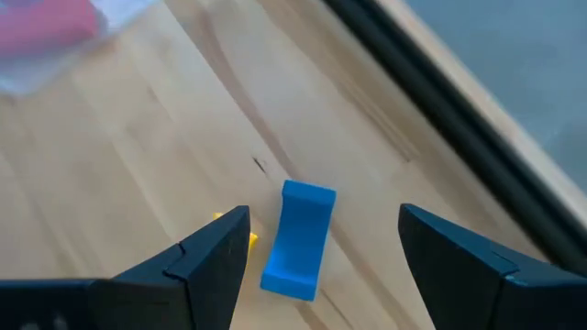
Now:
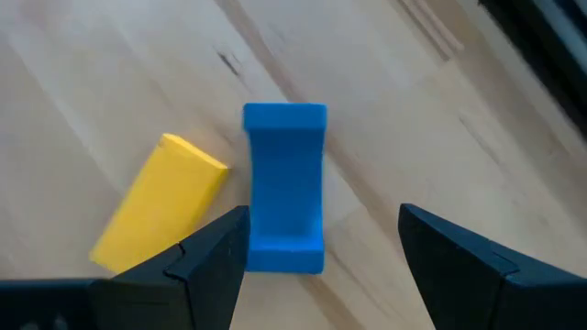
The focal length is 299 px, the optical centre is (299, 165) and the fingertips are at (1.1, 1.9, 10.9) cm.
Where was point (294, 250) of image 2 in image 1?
[296, 281]
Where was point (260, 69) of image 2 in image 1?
[281, 169]
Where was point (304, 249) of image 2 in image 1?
[302, 282]
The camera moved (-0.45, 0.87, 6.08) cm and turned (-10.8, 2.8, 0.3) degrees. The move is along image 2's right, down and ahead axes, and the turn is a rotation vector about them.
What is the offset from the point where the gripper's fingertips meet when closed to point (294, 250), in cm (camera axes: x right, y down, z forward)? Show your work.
Same point in image 1: (296, 281)
Lens distortion: too large to triangulate
Estimated depth ≈ 11.1 cm
Right of the camera = (x - centre x) · depth / focal length = (294 - 299) · 11.1 / 299 = -0.2 cm
Down from the camera = (y - centre y) · depth / focal length = (250 - 165) · 11.1 / 299 = 3.2 cm
From the fingertips = (right, down, depth) - fingertips = (-0.2, 3.2, 11.1) - (1.1, 1.9, 10.9) = (-1.3, 1.3, 0.2) cm
Between the fingers? maybe
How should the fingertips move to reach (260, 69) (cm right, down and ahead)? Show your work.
Same point in image 1: (281, 169)
Lens distortion: small
Without the rotation = (281, 169) rotated by (10.8, -2.8, -0.3) degrees = (266, 112)
Parallax in y = 112 - 69 = 43 px
Pixels from centre = 112 - 165 = -53 px
Depth = (focal length · move down - pixels from centre · move ahead) / parallax = (299 · 0.87 - (-53) · 6.08) / 43 = (260.13 - (-322.24)) / 43 = 582.37 / 43 = 13.5 cm
Right of the camera = (x - centre x) · depth / focal length = (260 - 299) · 13.5 / 299 = -1.8 cm
Down from the camera = (y - centre y) · depth / focal length = (69 - 165) · 13.5 / 299 = -4.3 cm
From the fingertips = (right, down, depth) - fingertips = (-1.8, -4.3, 13.5) - (1.1, 1.9, 10.9) = (-2.9, -6.2, 2.6) cm
Between the fingers? no
